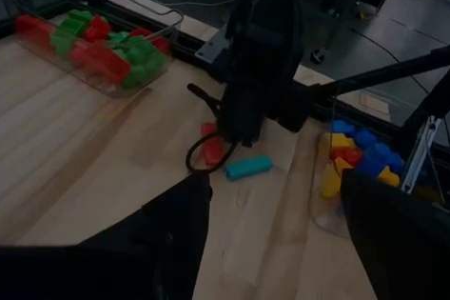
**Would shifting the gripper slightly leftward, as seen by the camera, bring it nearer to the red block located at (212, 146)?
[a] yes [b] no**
[a] yes

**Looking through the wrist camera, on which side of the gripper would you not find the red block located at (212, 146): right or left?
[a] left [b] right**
[b] right

